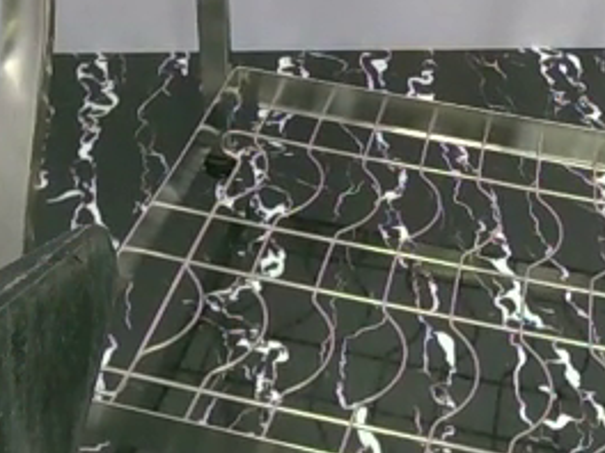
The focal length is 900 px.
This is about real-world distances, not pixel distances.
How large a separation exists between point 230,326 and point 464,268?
0.156 metres

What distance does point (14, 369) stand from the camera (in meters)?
0.112

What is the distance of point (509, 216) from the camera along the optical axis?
24.49 inches

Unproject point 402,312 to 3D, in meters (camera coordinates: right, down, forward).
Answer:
(0.063, 0.052, 0.556)

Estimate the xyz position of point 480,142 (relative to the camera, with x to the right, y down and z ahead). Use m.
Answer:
(0.137, -0.065, 0.678)

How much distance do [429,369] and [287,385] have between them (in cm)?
8.3

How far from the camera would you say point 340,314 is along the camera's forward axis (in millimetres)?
555

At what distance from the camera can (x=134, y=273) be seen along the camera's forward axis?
579mm

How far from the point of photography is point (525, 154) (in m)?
0.665

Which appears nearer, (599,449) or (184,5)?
(599,449)

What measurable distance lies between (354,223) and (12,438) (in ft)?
1.673

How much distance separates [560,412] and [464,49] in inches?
15.47

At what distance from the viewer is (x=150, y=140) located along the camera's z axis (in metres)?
0.685

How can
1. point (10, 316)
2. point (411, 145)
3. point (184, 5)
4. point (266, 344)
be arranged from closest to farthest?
point (10, 316) < point (266, 344) < point (411, 145) < point (184, 5)

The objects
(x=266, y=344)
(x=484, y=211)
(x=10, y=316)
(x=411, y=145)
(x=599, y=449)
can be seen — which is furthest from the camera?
(x=411, y=145)

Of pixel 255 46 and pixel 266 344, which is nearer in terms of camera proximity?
pixel 266 344

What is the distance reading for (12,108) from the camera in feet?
1.195

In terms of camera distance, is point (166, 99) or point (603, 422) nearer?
point (603, 422)

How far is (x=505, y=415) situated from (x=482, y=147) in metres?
0.241

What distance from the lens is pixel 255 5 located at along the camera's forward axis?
0.751 m

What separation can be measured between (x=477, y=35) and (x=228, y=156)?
27.3 centimetres

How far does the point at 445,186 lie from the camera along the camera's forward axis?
0.647 meters

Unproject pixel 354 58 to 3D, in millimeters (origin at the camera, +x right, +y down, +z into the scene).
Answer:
(46, -149, 778)
